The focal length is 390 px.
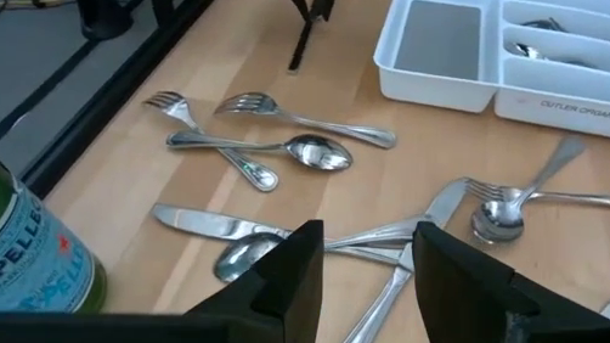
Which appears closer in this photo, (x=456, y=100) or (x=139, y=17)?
(x=456, y=100)

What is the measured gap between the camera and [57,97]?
6.207 ft

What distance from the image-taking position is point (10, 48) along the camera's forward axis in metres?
2.186

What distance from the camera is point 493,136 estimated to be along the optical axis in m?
0.381

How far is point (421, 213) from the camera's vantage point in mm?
328

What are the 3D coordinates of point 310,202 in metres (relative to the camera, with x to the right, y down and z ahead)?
(0.005, 0.027, 0.343)

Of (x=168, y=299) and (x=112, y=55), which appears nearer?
(x=168, y=299)

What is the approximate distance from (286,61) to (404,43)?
0.147 meters

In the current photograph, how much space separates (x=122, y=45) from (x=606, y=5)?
2.203m

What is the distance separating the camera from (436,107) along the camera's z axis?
0.411 metres

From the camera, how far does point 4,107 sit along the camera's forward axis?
1.872 m

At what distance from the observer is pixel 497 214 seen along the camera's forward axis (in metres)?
0.305

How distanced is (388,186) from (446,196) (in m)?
0.050

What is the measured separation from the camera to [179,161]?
0.380 metres

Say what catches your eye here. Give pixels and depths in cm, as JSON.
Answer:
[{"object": "loose silverware", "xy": [293, 148], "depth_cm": 37.0}, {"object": "thin knife", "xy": [298, 52], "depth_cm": 47.7}]

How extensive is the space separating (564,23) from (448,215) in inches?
12.26

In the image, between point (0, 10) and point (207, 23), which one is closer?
point (207, 23)

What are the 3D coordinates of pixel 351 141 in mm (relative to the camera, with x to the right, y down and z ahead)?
(46, -29, 386)
